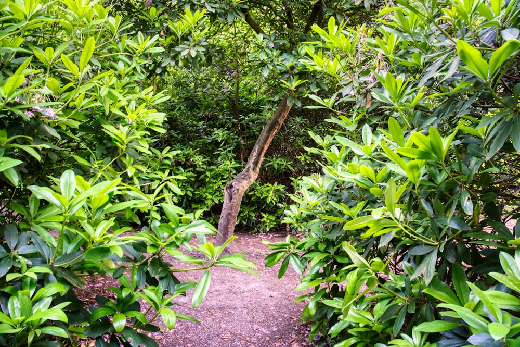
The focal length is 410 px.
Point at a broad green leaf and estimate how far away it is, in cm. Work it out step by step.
Location: (467, 316)
Endpoints: (439, 304), (487, 326)
Apparent size = sqrt((487 - 439)**2 + (326 - 304)**2) = 53 px
Real size ~ 12.4 cm
Depth = focal length * real size / apparent size = 410 * 12.4 / 53 = 95.9 cm
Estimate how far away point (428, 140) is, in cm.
104.7
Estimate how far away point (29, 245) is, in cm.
114.3
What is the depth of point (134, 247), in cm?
121.9
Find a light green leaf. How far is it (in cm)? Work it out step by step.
Location: (436, 326)
Endpoints: (414, 328), (459, 324)
Apparent size = sqrt((459 - 414)**2 + (328 - 324)**2) = 45 px
Real size ~ 11.5 cm
Depth = focal length * real size / apparent size = 410 * 11.5 / 45 = 104.8 cm
